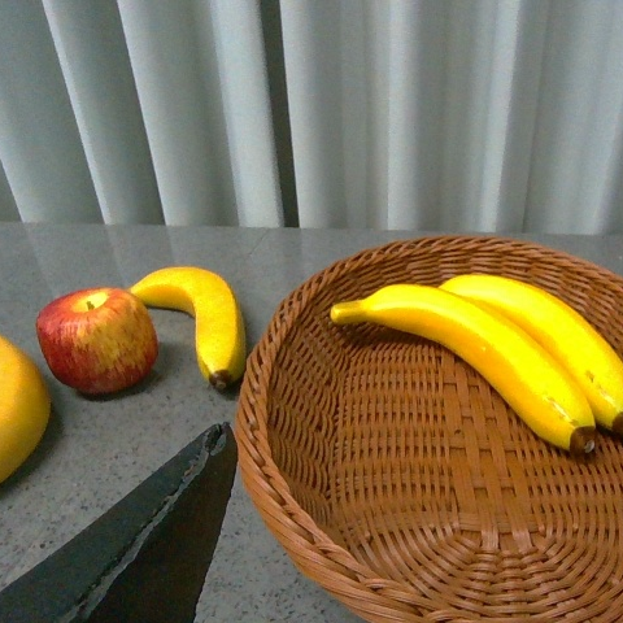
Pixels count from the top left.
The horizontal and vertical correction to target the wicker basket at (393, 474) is 0 centimeters to the left and 14 centimeters down.
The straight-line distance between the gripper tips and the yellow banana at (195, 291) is 37 centimeters.
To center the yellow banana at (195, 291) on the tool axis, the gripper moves 17 centimeters to the left and 12 centimeters down.
